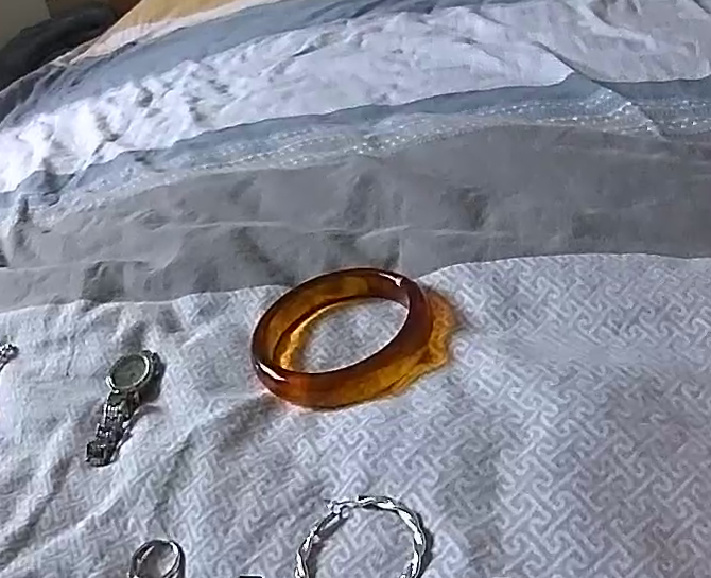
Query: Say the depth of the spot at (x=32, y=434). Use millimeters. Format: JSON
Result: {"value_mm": 272}
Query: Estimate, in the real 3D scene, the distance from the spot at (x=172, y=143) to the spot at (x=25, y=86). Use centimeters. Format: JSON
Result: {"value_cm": 90.6}
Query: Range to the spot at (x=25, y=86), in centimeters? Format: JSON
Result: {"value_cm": 122.7}
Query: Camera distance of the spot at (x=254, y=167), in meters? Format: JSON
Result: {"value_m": 0.453}
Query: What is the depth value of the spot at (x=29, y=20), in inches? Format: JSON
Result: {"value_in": 73.9}
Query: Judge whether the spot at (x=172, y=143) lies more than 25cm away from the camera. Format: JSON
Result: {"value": true}
